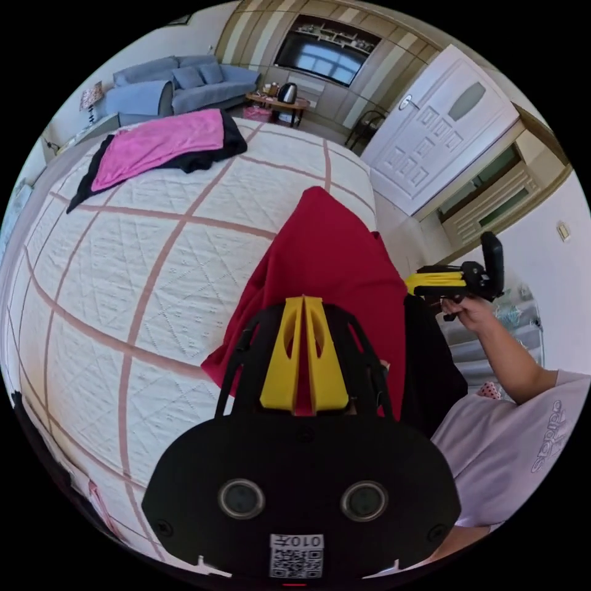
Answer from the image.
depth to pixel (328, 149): 37.8cm
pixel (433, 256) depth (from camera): 168.5cm
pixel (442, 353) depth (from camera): 36.7cm
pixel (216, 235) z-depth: 21.2cm
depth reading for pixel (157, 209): 19.4cm
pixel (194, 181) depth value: 23.0cm
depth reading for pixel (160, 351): 15.1cm
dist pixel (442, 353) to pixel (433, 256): 195.4cm
